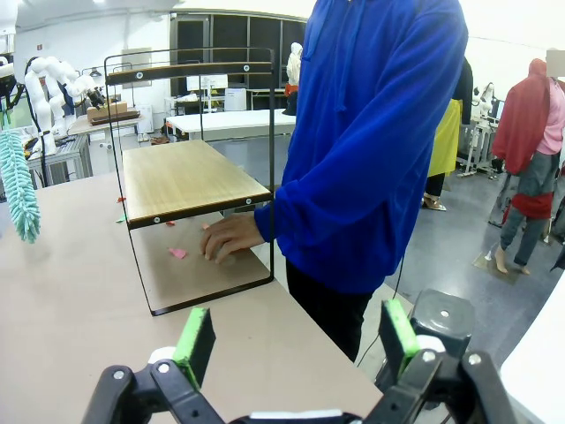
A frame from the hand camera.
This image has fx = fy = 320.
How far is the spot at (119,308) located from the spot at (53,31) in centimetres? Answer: About 670.7 centimetres
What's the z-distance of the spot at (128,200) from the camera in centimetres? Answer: About 42.3 centimetres
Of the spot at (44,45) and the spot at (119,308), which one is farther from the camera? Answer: The spot at (44,45)
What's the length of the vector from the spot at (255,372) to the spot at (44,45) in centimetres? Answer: About 689.8 centimetres
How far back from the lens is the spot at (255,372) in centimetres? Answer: About 36.4 centimetres
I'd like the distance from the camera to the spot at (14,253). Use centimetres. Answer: About 54.8 centimetres
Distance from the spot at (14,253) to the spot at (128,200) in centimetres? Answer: About 43.7 centimetres
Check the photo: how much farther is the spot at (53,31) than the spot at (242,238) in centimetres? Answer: About 358.6 centimetres
